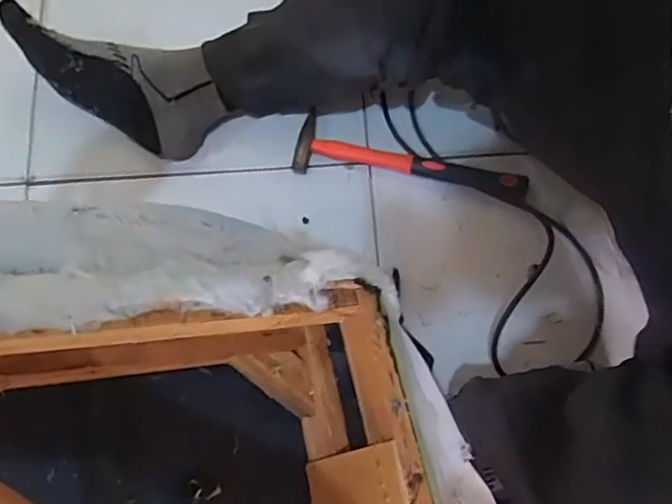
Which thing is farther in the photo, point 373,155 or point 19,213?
point 373,155

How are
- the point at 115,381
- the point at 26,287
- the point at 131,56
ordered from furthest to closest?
the point at 131,56, the point at 115,381, the point at 26,287

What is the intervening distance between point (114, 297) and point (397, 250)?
0.364 m

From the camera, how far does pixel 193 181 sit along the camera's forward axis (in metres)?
0.694

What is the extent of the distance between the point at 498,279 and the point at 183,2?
51.5cm

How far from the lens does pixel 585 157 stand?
0.571 metres

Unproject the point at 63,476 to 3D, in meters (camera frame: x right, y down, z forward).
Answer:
(-0.202, 0.166, 0.450)

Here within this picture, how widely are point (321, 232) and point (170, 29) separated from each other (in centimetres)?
34.9

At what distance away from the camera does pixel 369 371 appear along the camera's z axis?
496 mm

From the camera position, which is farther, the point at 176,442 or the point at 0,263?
the point at 176,442

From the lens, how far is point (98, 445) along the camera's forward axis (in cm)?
46.9

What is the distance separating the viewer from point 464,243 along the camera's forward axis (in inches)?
26.86

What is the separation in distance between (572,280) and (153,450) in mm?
469

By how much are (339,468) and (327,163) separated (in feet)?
1.146

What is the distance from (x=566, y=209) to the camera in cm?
67.7

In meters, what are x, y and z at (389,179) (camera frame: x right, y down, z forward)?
(0.062, -0.084, 0.702)

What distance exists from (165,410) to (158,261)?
148mm

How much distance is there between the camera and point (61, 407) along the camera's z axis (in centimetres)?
45.9

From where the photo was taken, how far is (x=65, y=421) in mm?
459

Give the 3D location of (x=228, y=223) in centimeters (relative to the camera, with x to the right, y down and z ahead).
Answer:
(-9.4, -2.5, 53.1)

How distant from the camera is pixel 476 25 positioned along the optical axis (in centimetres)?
56.1

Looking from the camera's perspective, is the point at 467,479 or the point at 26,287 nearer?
the point at 26,287

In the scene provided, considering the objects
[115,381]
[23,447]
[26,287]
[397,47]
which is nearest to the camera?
[26,287]
